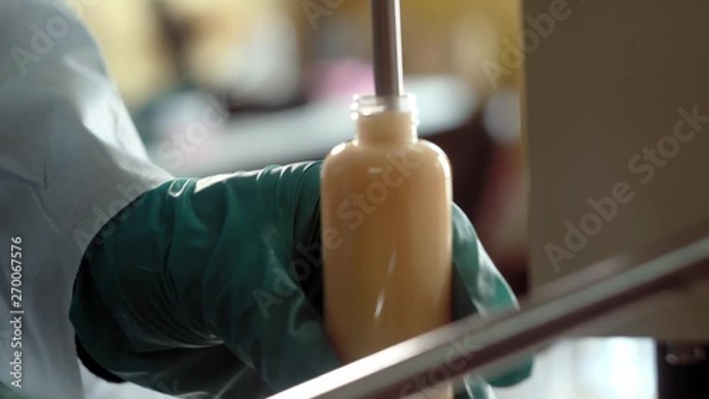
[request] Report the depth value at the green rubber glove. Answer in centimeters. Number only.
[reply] 56
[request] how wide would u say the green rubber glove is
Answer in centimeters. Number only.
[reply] 9
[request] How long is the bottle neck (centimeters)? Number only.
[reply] 2
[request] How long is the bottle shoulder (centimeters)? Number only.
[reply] 4
